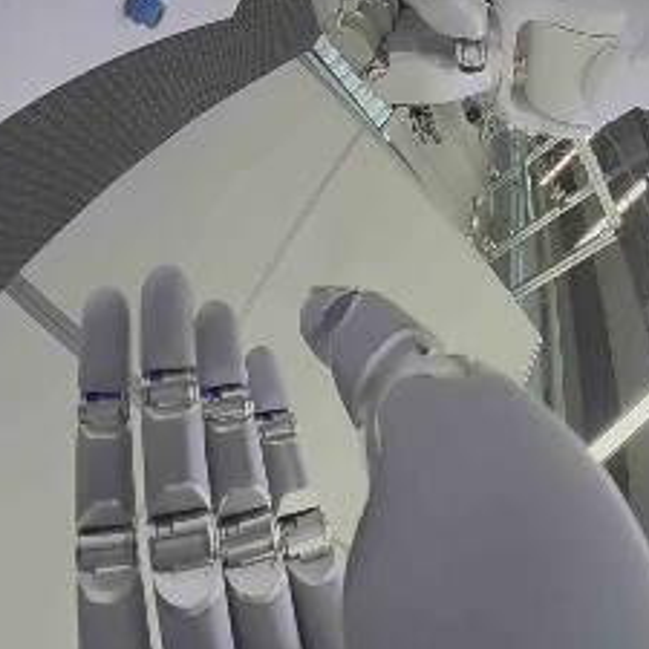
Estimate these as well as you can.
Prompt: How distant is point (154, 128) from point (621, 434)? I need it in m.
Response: 1.85

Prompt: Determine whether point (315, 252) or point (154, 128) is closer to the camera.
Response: point (154, 128)

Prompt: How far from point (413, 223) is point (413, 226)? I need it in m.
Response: 0.01

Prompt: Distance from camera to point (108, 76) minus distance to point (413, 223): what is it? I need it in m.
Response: -1.28

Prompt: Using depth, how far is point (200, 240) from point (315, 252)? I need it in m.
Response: 0.40

